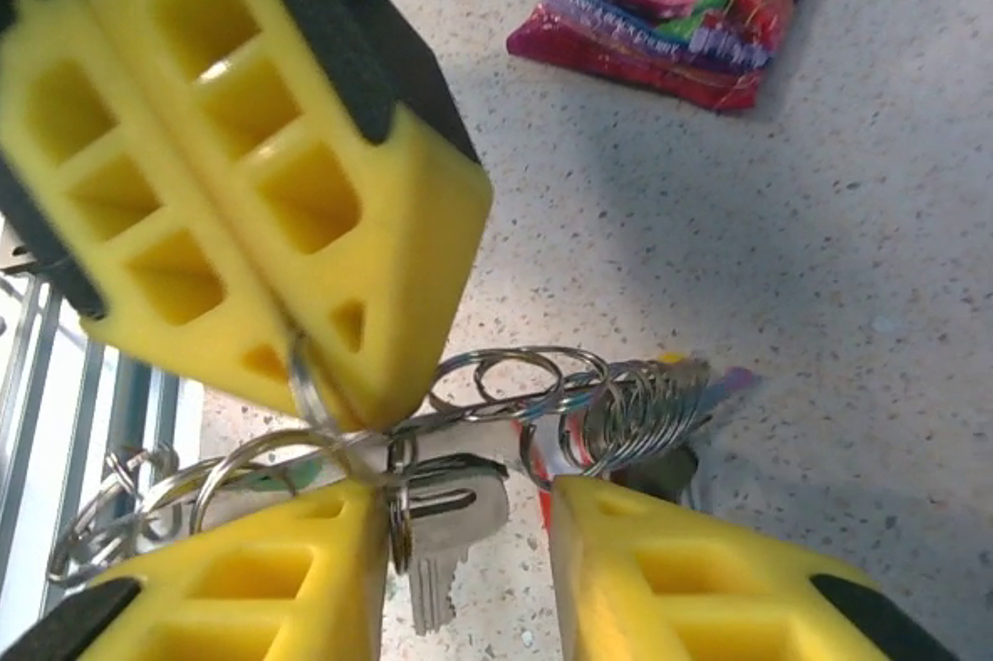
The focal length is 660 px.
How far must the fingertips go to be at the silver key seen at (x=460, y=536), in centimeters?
1.6

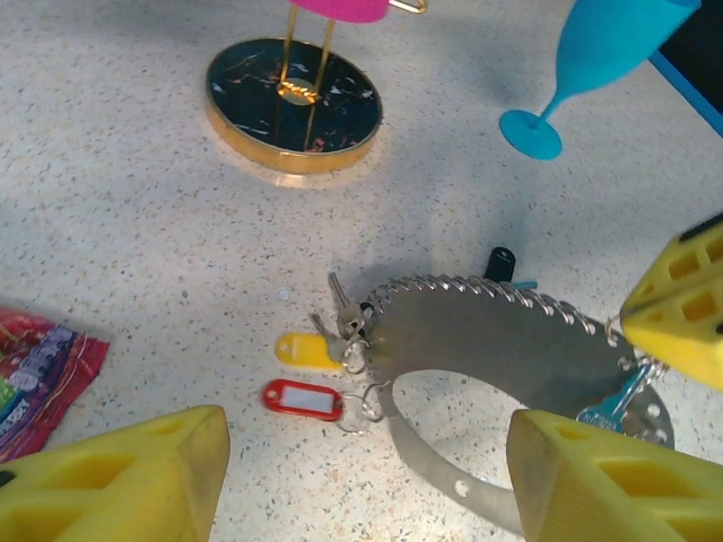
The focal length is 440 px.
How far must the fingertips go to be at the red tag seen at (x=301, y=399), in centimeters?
18.5

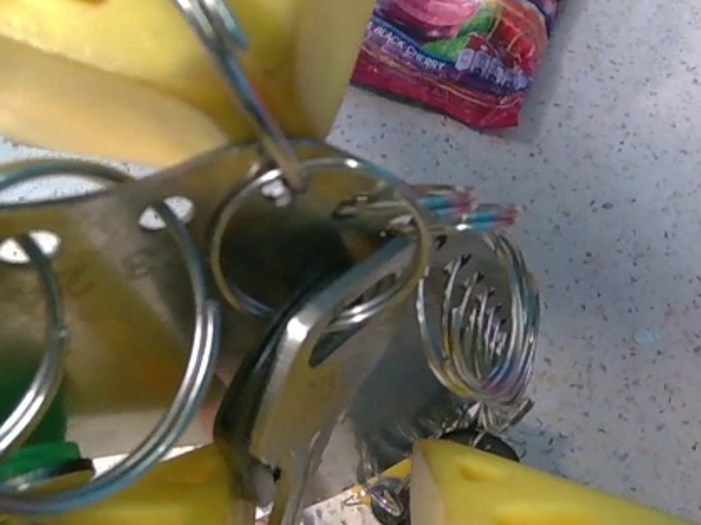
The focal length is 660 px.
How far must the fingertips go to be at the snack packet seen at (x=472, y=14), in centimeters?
28.1

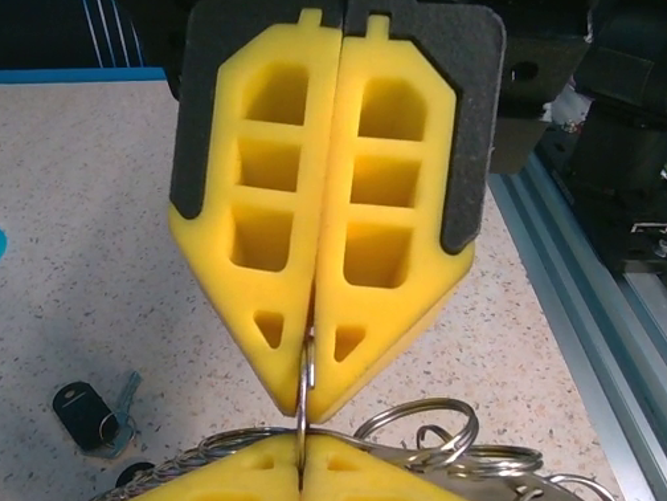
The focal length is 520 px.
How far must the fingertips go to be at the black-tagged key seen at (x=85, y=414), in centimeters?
21.2

